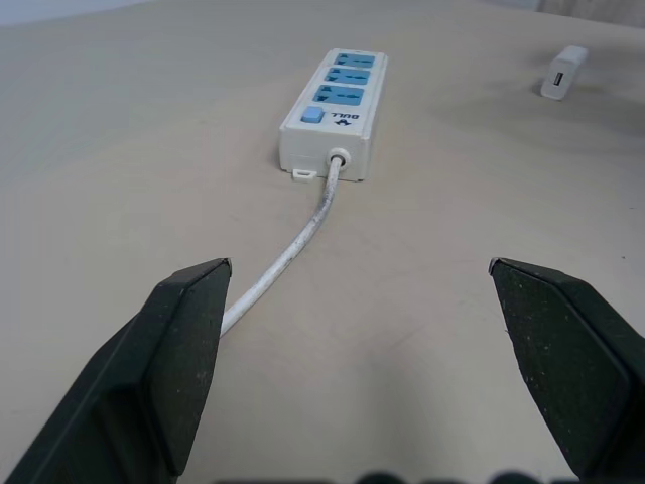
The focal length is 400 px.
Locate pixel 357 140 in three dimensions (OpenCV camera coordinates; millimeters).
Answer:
(20, -60, 233)

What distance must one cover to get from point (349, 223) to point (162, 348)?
16.9cm

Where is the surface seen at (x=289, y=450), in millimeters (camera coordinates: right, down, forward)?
(-11, 69, 132)

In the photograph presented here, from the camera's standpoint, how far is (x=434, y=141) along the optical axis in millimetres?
299

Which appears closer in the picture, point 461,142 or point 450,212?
point 450,212

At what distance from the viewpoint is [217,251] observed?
0.204 metres

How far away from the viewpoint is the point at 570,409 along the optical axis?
0.232 feet

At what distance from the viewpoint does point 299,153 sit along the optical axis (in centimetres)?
24.9

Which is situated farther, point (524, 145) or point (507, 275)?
point (524, 145)

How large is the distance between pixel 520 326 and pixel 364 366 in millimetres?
80

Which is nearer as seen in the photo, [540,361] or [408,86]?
[540,361]

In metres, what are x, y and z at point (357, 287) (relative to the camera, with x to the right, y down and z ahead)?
(0.016, 0.021, 0.189)

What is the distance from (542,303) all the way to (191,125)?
29.0 cm

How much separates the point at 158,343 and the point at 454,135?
0.294 m

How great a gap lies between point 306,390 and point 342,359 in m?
0.019

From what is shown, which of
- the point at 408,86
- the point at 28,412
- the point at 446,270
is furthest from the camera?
the point at 408,86

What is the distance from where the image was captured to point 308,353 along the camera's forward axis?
0.161 m

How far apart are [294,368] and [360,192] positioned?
128 millimetres

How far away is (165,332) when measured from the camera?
0.214ft

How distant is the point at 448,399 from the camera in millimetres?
147

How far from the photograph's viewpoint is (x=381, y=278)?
193mm

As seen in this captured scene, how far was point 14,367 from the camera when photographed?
0.154 metres

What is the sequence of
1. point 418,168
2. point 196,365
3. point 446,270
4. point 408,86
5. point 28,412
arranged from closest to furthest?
1. point 196,365
2. point 28,412
3. point 446,270
4. point 418,168
5. point 408,86
